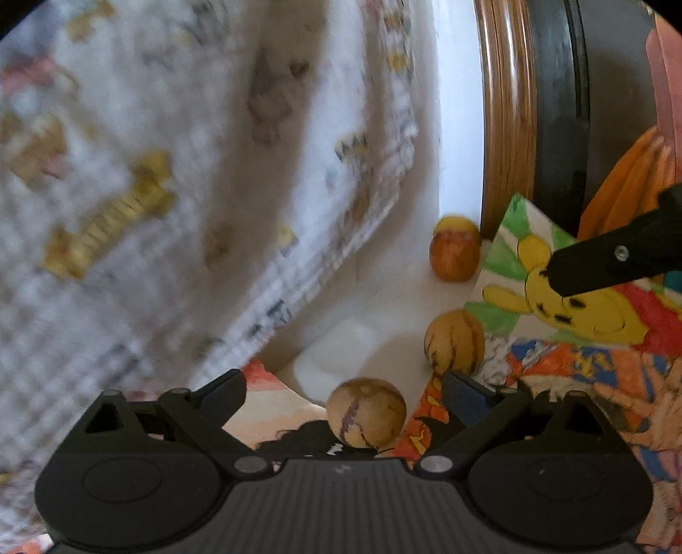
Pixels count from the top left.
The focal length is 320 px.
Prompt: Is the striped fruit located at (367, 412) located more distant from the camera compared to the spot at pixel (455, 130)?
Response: No.

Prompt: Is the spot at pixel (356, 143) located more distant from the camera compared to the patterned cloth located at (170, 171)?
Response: Yes.

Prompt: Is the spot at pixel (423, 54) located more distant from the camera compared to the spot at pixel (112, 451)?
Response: Yes.

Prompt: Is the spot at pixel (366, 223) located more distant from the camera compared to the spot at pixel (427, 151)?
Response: No.

